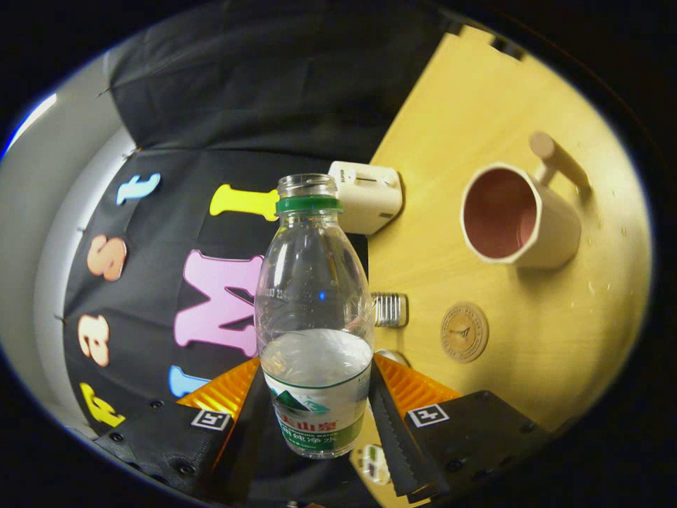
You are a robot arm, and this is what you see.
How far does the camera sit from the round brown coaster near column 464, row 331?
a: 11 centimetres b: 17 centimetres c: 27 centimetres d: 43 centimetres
c

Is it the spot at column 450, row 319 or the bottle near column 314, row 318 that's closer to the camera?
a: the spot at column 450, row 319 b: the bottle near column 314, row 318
b

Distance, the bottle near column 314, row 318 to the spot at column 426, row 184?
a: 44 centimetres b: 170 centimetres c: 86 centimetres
a

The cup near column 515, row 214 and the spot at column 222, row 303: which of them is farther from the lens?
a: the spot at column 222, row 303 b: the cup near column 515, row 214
a

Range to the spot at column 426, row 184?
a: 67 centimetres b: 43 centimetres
b

